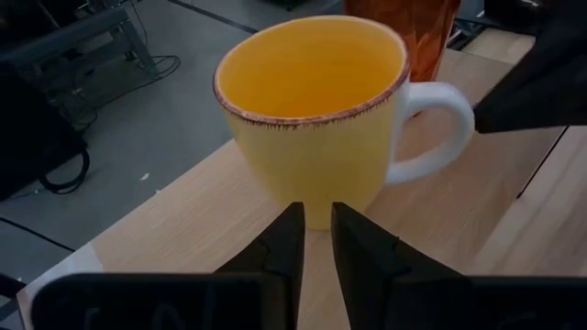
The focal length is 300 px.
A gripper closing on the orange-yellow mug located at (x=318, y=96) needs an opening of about 76 millimetres.
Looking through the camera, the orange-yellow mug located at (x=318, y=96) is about 165 millimetres away.
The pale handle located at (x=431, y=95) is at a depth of 121 millimetres.
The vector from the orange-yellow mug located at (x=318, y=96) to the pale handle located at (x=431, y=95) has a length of 62 millimetres.
